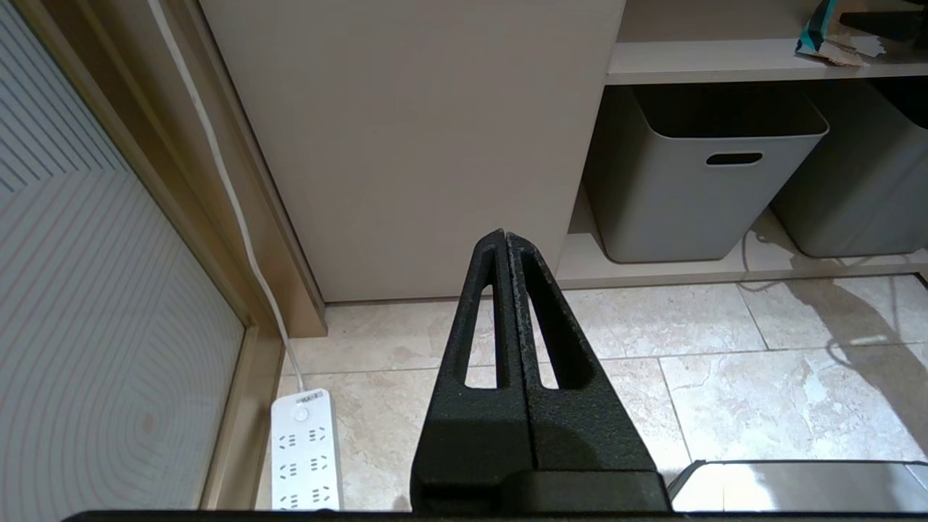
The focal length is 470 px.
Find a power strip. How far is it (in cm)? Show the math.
Pixel: (304, 441)
Edge pixels: (272, 449), (336, 449)
Apparent span = 336 - 272 = 64 px
Actual span ~ 9.5 cm
Distance = focal length * actual span / apparent span = 470 * 9.5 / 64 = 69.8 cm
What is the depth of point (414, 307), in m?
0.854
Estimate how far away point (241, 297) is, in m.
0.643
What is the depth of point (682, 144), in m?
0.635
